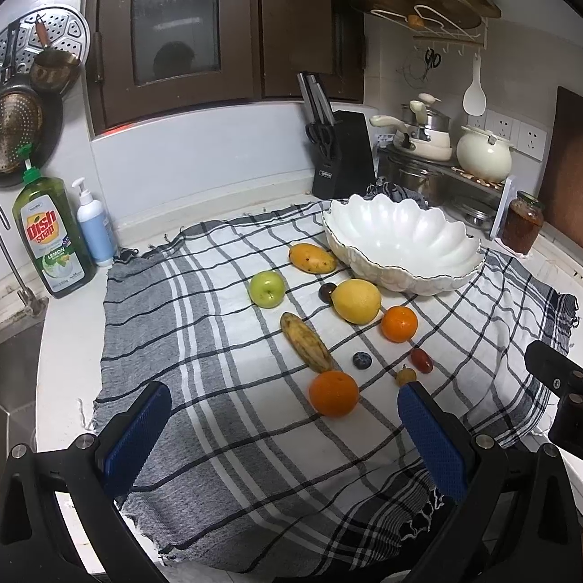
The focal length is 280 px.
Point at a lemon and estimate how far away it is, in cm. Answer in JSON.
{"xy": [355, 298], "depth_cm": 32.0}
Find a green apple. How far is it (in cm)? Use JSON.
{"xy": [266, 284], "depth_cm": 35.1}
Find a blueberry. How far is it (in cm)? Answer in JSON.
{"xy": [363, 361], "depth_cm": 29.1}
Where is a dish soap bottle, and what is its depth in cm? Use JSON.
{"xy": [57, 233], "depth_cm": 34.5}
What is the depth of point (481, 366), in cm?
28.4
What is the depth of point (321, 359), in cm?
28.7
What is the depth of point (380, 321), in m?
0.351
